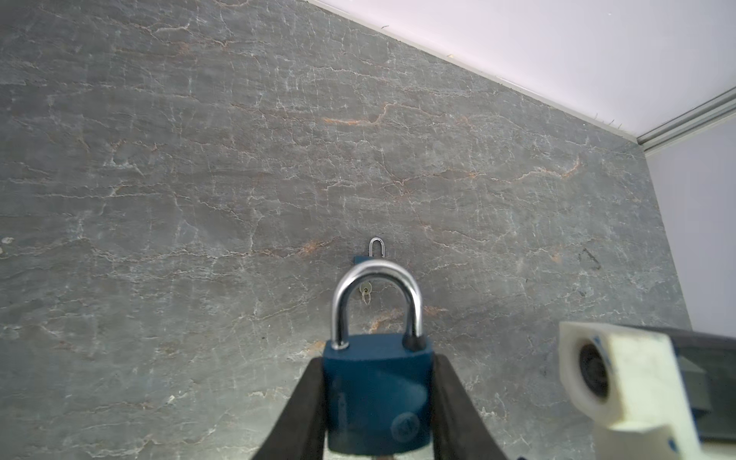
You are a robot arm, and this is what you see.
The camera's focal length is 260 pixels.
> Which is closer to where the photo was taken from, point (477, 42) or the blue padlock at (376, 394)?
The blue padlock at (376, 394)
> quick check: point (570, 215) or point (178, 340) closer to cam?
Point (178, 340)
> how far away is point (477, 42) from the blue padlock at (376, 394)
Answer in inches.
22 inches
> how much further back is point (201, 429) compared to point (347, 381)
Answer in inches.
6 inches
> Checking: how far is point (167, 271) from my camera right now? Answer in inches.
10 inches
> Is the gap between the camera and point (78, 348) smaller than 4 inches? (Y/N)
N
> Measure point (178, 340) to point (570, 215), straight line. Answer in inches.
23 inches
